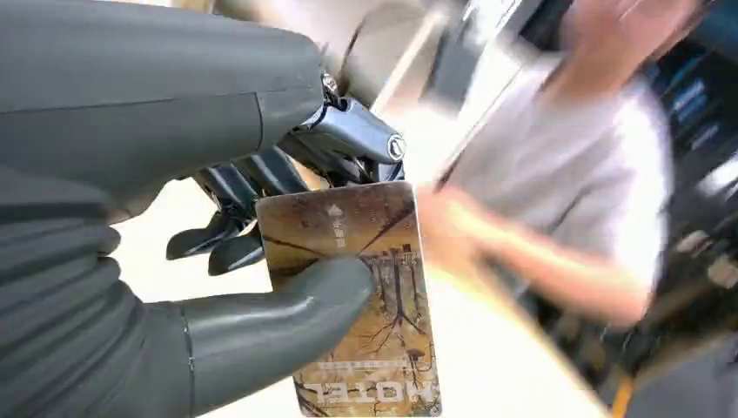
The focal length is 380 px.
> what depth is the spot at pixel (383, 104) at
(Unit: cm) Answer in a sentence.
I'd say 45.2 cm.
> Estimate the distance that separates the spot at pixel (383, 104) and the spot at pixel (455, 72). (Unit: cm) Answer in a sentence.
That's roughly 9.2 cm.
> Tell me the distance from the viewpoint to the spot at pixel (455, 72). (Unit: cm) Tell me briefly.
About 40.4 cm.
